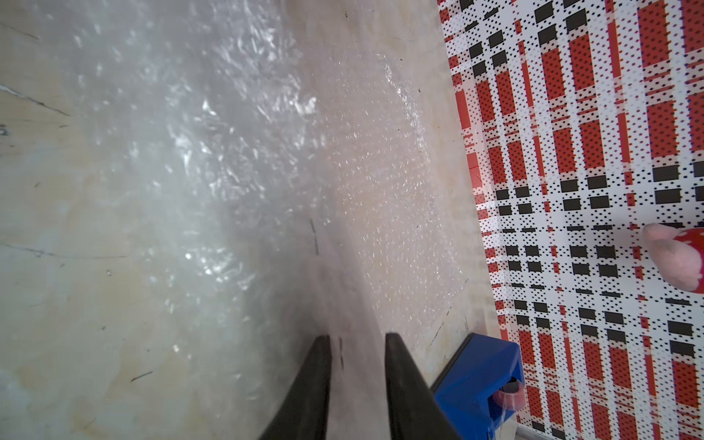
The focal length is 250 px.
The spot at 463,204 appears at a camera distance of 16.6 inches.
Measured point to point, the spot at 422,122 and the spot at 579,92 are 9.9 inches apart.
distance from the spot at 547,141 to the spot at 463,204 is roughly 6.6 inches
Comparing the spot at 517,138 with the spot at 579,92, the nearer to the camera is the spot at 579,92.
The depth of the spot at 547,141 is 16.2 inches.
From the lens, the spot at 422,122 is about 13.6 inches away.
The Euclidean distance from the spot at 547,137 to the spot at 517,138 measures 1.8 inches.
